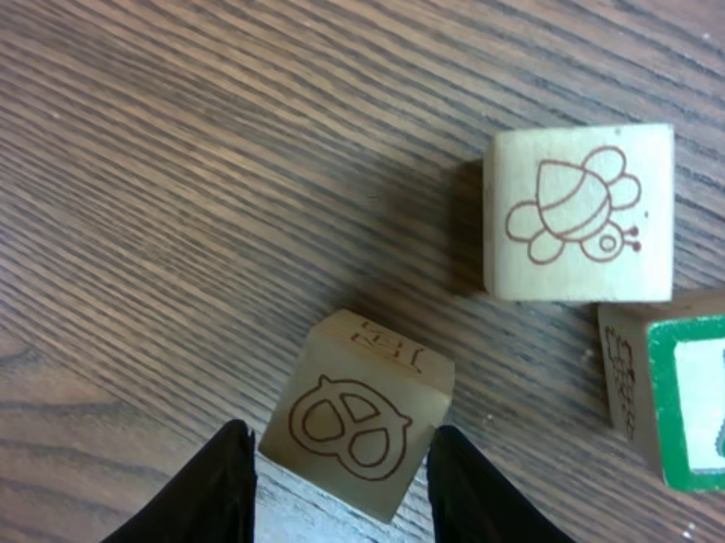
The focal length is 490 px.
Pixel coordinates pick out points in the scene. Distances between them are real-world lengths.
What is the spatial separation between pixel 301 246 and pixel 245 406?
46 mm

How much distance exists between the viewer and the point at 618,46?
0.356ft

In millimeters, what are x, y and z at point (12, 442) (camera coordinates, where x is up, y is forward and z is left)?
(-52, 146, 106)

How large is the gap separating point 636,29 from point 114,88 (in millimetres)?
131

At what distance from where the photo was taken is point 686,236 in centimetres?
10.8

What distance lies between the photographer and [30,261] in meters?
0.140

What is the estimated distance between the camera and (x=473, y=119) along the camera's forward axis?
0.115 m

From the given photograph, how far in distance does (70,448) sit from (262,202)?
9.4 cm

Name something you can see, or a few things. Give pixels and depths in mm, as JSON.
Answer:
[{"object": "circle", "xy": [609, 245], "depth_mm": 83}, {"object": "bee cube", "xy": [580, 180], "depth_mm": 83}, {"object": "pretzel cube", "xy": [357, 415], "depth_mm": 89}]

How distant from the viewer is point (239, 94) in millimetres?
125

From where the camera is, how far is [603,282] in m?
0.084

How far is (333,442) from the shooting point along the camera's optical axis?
0.294ft

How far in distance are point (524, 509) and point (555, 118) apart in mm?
85

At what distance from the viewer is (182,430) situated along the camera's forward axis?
0.441ft

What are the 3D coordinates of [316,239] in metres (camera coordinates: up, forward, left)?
(0.008, 0.124, 0.012)

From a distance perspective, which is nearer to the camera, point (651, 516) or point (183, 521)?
point (183, 521)

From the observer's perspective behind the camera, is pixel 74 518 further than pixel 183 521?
Yes
